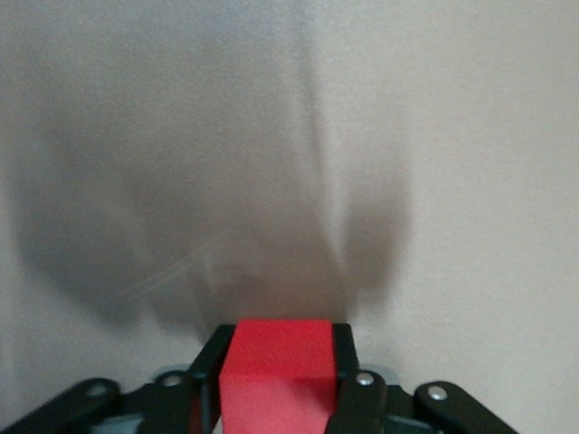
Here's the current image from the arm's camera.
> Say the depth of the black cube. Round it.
The camera can't see the black cube from here.
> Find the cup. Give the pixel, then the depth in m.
No cup in view, so I can't say.
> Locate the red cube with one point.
x=275, y=394
